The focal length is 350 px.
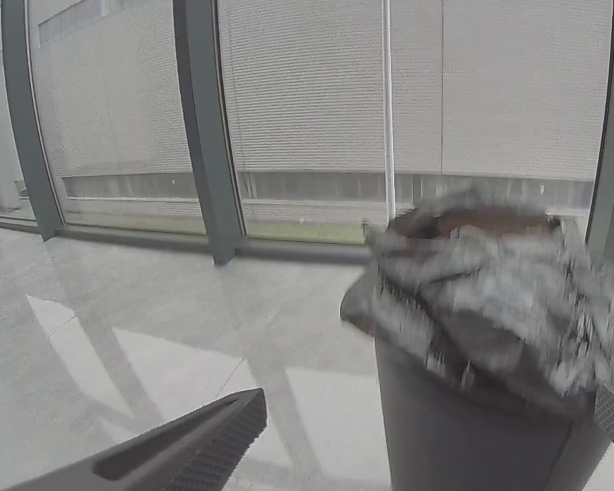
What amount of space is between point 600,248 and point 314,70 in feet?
3.976

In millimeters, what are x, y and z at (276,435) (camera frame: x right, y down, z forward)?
(-87, 419, 752)

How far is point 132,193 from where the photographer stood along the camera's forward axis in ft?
5.985

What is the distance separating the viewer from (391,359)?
1.060 feet

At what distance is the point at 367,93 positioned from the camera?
3.769ft

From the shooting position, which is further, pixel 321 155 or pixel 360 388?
pixel 321 155

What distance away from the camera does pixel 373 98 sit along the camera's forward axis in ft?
3.757

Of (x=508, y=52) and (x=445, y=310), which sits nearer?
(x=445, y=310)

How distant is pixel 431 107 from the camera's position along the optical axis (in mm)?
1077

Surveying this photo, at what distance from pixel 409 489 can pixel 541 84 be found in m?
1.164

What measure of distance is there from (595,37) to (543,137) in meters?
0.392

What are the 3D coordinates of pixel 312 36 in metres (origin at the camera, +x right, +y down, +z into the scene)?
(-0.020, -0.735, 1.137)

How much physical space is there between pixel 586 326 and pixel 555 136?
100.5 cm

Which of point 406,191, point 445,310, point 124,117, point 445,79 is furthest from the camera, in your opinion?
point 124,117

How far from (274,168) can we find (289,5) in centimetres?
63.7

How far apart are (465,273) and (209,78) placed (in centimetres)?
133.7

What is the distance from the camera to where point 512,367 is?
0.215m

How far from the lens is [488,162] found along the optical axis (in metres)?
1.076

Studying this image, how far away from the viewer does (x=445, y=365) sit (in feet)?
0.877

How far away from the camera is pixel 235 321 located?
115.9 centimetres

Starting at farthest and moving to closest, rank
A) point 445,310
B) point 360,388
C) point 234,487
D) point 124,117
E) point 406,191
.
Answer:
point 124,117
point 406,191
point 360,388
point 234,487
point 445,310

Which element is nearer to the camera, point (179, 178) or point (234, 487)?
point (234, 487)

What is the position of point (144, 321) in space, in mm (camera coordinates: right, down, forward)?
(-582, 266, 1244)
